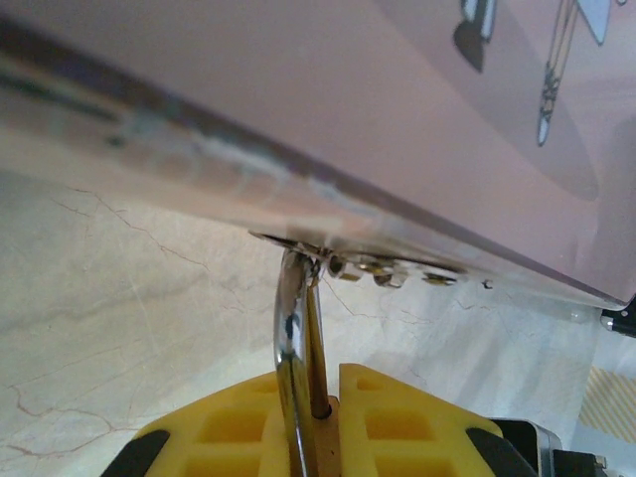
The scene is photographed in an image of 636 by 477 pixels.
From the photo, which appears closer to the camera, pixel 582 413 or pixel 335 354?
pixel 335 354

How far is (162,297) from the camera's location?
0.355ft

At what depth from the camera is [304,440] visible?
0.061 m

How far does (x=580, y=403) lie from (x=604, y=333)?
12.1 centimetres

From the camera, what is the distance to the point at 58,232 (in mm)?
89

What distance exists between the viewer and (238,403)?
2.79 inches

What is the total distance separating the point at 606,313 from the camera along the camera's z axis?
1.632 feet

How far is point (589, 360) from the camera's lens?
0.534 metres

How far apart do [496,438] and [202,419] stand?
47 mm

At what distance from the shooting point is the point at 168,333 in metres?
0.111

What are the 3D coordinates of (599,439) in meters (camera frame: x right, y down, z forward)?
(0.421, 0.293, 0.567)

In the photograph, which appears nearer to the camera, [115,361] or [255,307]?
[115,361]

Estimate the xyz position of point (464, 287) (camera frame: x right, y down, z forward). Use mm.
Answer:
(92, 29, 235)

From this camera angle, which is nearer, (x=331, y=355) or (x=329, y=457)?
(x=329, y=457)

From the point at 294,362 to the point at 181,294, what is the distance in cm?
6.1

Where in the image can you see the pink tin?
[397,99]

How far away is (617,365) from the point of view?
0.581 metres

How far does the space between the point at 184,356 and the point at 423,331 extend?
13.7 centimetres
